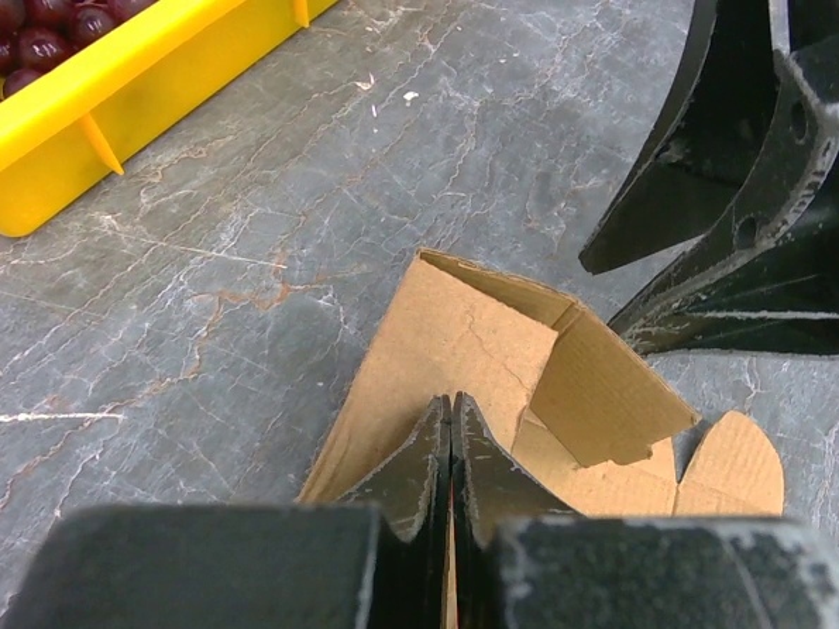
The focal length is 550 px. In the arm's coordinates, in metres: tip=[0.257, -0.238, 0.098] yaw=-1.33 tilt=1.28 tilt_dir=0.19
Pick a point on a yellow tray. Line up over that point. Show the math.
Yellow tray: pixel (71, 130)
Where the gripper would land: (419, 470)
Offset right in the picture ~ -0.141 m
Offset up in the picture ~ 0.114 m
Picture right, in the arm's axes = (cos(yaw), sin(yaw)) = (cos(-1.33), sin(-1.33)) = (0.238, -0.971)
Picture up, in the arm's axes = (-sin(yaw), cos(yaw)) = (0.971, 0.238)
Move = offset right * picture right + offset up * picture up = -0.141 * (0.238, -0.971) + 0.114 * (0.971, 0.238) = (0.077, 0.164) m
Target = tip + move = (0.257, -0.238) + (0.077, 0.164) = (0.334, -0.074) m
Length of the move = sqrt(0.077**2 + 0.164**2) = 0.181 m
Lined up already (within 0.02 m)? 0.181 >= 0.02, so no
